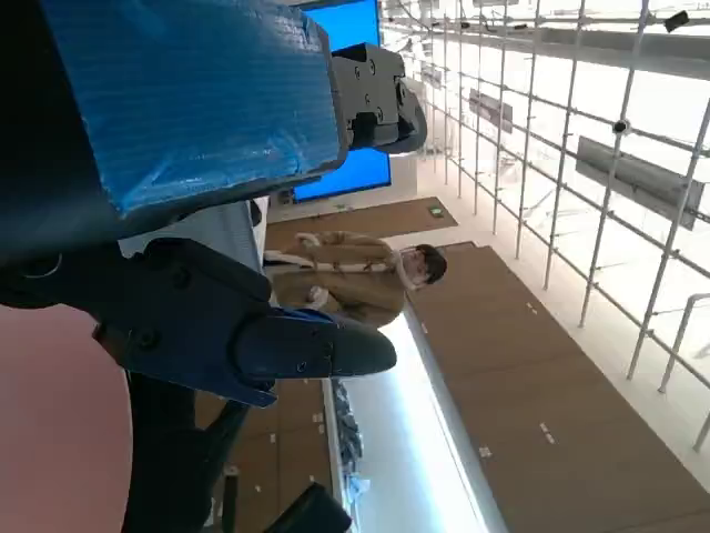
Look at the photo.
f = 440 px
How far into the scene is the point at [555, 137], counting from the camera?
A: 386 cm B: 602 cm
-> A
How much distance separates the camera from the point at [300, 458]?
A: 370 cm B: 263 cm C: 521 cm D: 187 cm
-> B
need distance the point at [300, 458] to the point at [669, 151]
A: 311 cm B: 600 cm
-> A
